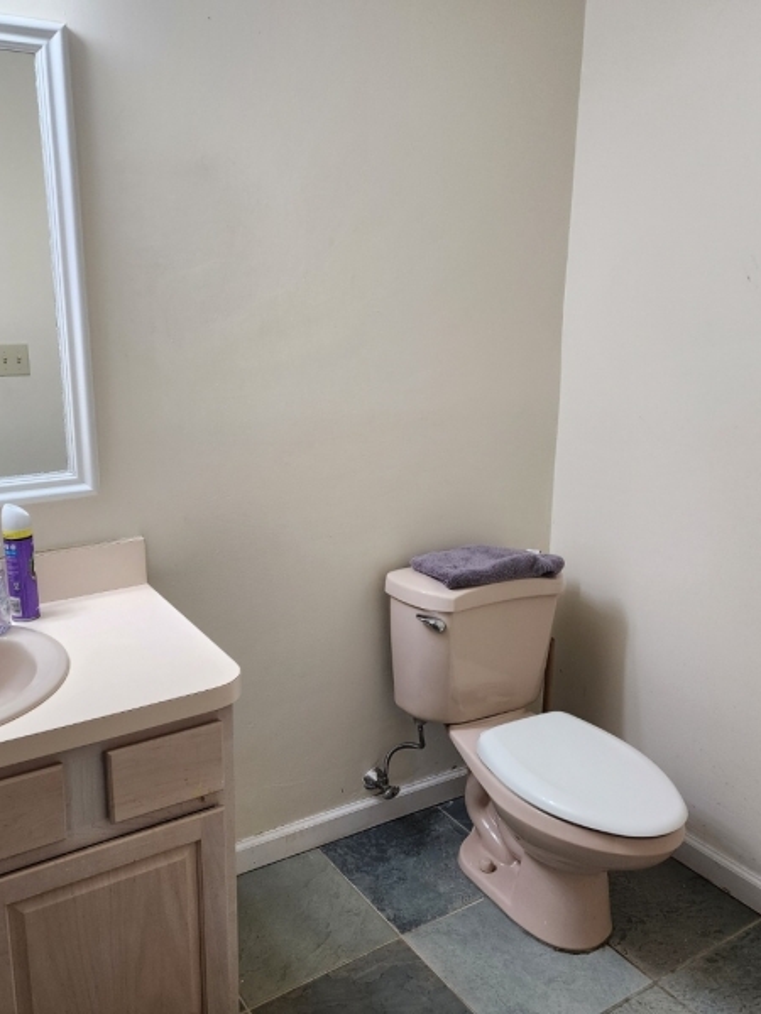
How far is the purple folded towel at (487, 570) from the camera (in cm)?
196.2
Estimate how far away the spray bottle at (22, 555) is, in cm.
148.1
